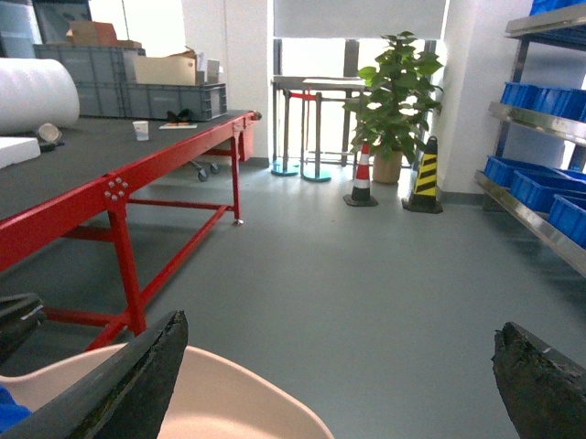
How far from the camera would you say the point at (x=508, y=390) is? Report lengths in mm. 94
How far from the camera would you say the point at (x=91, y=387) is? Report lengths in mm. 71
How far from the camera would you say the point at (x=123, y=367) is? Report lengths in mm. 76
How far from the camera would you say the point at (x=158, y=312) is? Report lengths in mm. 1900
